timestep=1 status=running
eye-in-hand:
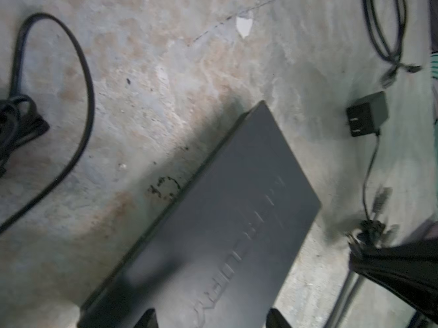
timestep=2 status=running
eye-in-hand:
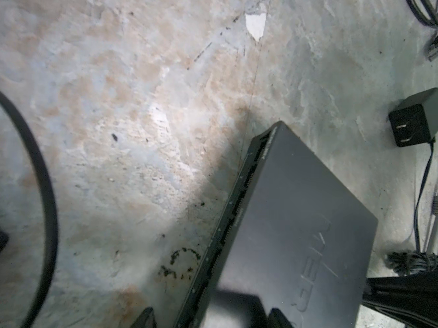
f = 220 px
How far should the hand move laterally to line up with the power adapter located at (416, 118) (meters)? 0.189m right
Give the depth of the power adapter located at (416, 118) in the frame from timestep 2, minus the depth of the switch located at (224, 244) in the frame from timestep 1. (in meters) 0.068m
